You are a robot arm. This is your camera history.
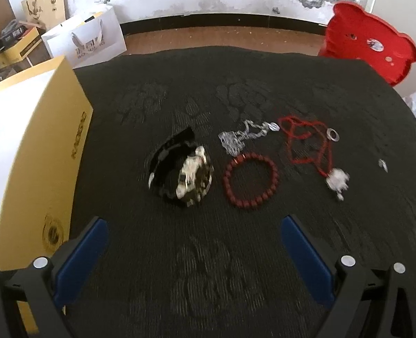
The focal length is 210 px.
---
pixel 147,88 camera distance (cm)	30.9
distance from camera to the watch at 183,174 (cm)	19.4
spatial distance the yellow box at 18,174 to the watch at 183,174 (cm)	15.1
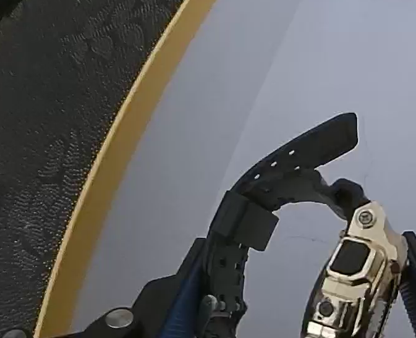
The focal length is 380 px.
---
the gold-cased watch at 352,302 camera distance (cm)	7.1
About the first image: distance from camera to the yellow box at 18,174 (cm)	12.5
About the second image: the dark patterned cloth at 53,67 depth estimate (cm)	28.2
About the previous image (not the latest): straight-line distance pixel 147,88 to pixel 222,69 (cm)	13.1
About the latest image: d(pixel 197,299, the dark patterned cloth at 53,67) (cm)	24.8
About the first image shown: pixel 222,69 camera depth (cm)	33.3
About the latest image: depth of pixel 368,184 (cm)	18.7
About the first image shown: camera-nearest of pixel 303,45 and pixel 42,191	pixel 42,191
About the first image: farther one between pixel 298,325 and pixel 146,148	pixel 146,148
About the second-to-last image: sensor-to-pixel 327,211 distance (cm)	21.7
